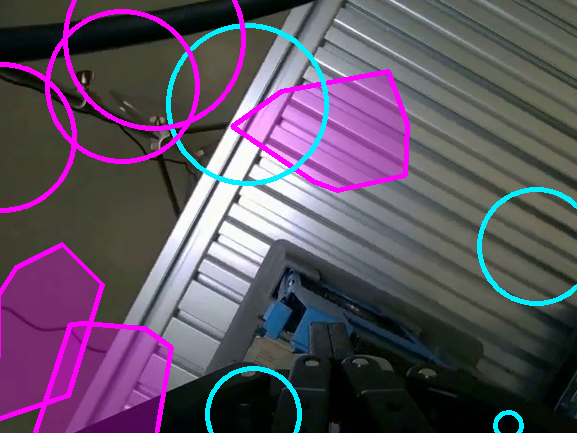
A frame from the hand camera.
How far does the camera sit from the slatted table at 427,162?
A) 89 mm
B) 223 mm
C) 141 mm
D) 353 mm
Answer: D)
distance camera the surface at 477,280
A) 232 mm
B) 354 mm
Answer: B)
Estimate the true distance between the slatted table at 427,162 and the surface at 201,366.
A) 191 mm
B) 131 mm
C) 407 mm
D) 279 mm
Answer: D)
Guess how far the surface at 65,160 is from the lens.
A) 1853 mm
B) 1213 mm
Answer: B)
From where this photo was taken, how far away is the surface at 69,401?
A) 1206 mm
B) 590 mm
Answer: A)
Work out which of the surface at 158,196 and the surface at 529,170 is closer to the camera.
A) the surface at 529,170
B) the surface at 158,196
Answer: A)
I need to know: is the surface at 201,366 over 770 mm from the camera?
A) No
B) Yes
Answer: A)
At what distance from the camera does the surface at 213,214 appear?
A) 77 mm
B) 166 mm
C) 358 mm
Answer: C)
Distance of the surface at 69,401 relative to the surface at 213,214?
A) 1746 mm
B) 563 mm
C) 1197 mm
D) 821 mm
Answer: C)
